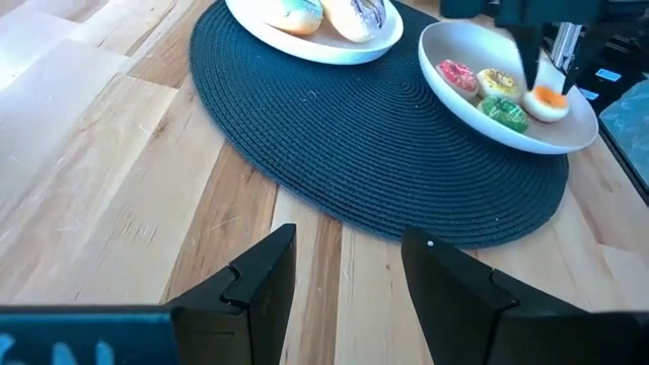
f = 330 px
Should the arm shift up or down, in the image from its camera, to be aimed at the green donut at pixel (499, 107)?
Answer:
Up
Looking at the image, how far left or right of the fingertips is the green donut at pixel (499, 107)?
Answer:
Right by 15.5 cm
Looking at the gripper, is the frosted donut at pixel (456, 74) off to its left or its right?
Answer:
Right
